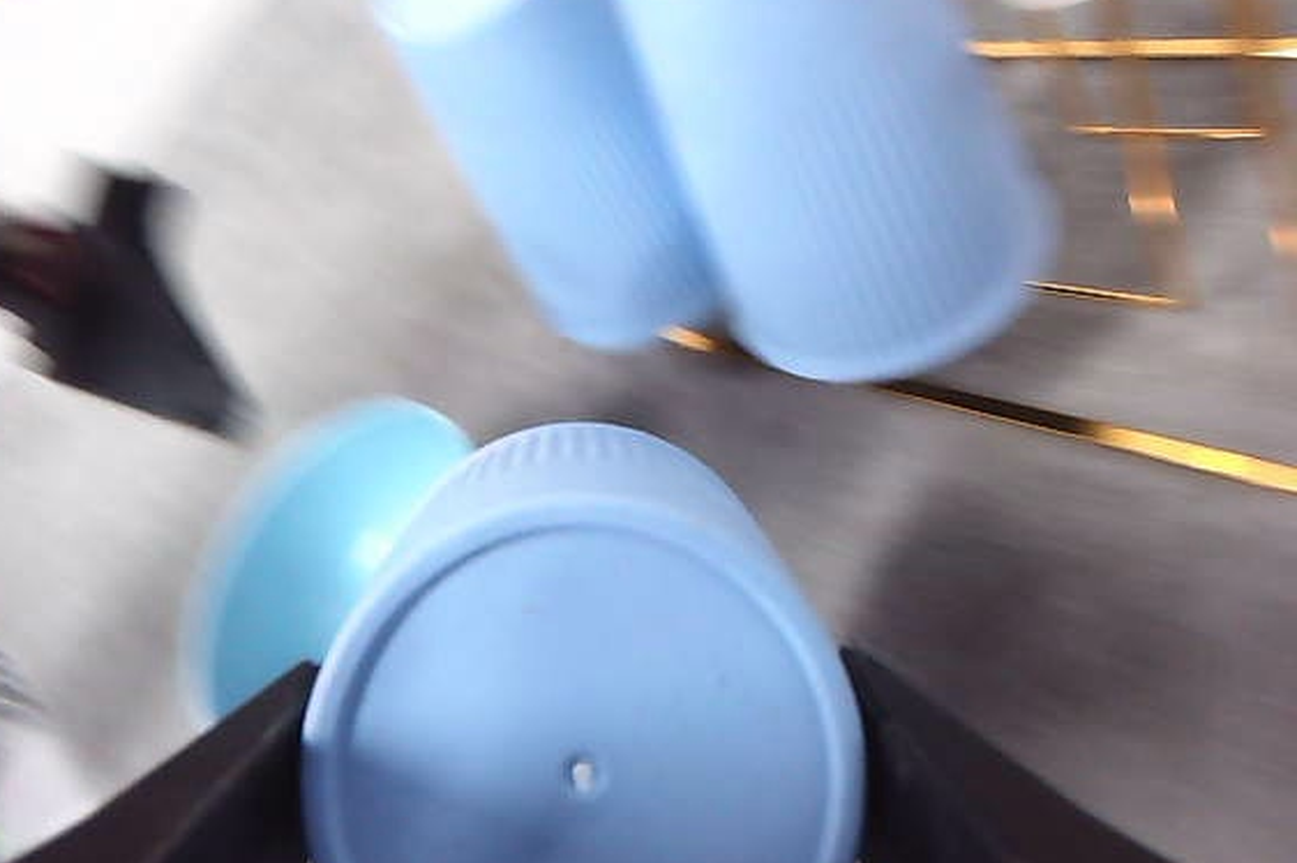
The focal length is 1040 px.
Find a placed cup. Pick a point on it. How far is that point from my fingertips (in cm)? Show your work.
Where the fingertips would meet: pixel (585, 694), depth ~ 12.3 cm
Placed cup: pixel (873, 204), depth ~ 22.5 cm
Forward = object depth - fingertip depth = 22.5 - 12.3 = 10.2 cm
Right of the fingertips ~ 6.3 cm
Down from the fingertips ~ -8.2 cm
Total distance = sqrt(forward**2 + right**2 + down**2) = sqrt(10.2**2 + 6.3**2 + (-8.2)**2) = 14.5 cm
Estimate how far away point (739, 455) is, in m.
0.325
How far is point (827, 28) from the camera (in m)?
0.199
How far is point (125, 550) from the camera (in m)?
0.523
